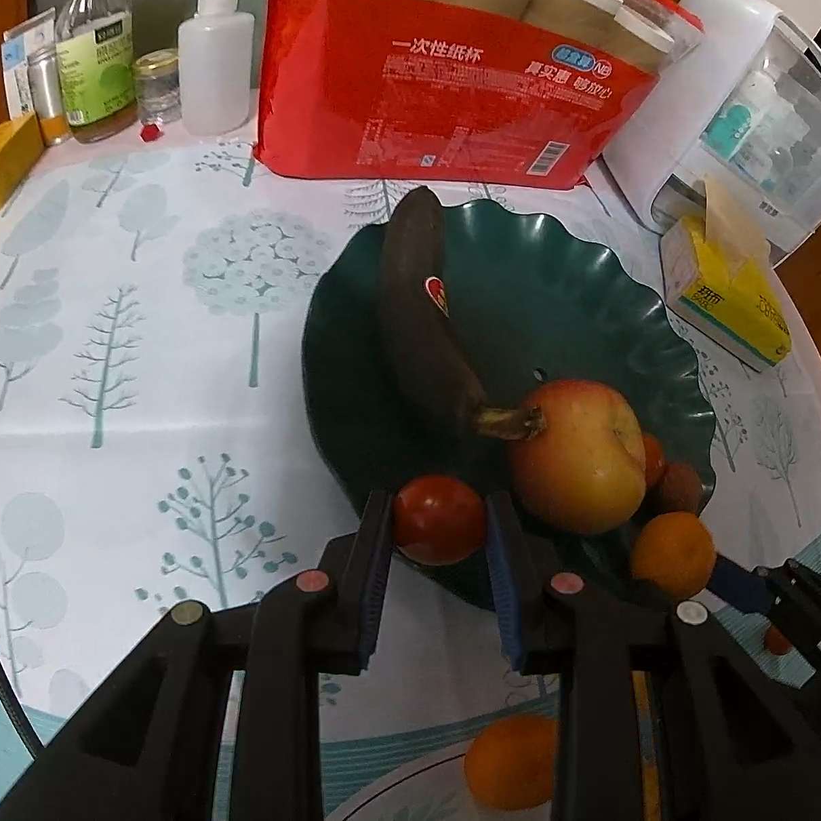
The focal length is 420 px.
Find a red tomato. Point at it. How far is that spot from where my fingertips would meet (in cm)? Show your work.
Where the fingertips would meet: at (431, 507), depth ~ 13.1 cm
Red tomato: at (438, 520), depth ~ 10.8 cm
Forward = object depth - fingertip depth = 10.8 - 13.1 = -2.3 cm
Right of the fingertips ~ 0.2 cm
Down from the fingertips ~ -0.2 cm
Distance = sqrt(forward**2 + right**2 + down**2) = sqrt((-2.3)**2 + 0.2**2 + (-0.2)**2) = 2.3 cm
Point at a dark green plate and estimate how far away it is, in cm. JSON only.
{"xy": [569, 292], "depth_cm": 26.0}
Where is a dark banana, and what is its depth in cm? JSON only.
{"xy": [420, 320], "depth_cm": 18.0}
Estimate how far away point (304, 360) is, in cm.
16.6
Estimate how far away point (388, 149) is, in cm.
24.5
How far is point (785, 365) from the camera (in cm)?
34.3
